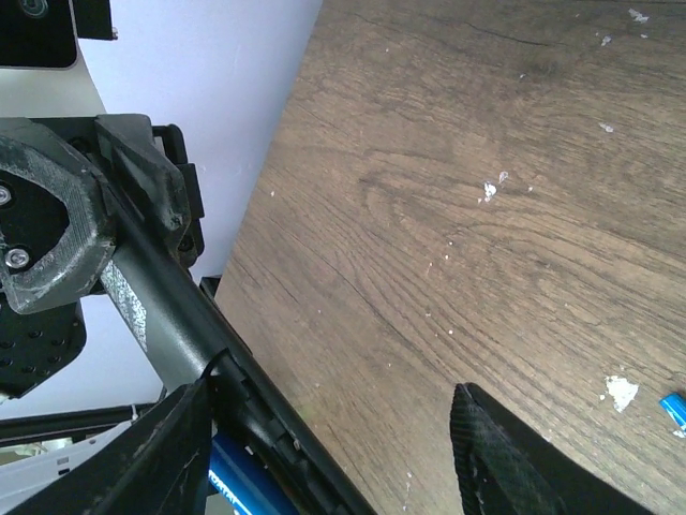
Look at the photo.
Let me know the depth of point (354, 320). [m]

0.424 metres.

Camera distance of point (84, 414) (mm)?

714 millimetres.

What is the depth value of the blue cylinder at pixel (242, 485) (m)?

0.097 metres.

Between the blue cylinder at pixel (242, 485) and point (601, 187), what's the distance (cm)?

27.5 centimetres.

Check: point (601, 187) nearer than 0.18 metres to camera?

No.

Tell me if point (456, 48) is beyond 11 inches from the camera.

Yes.

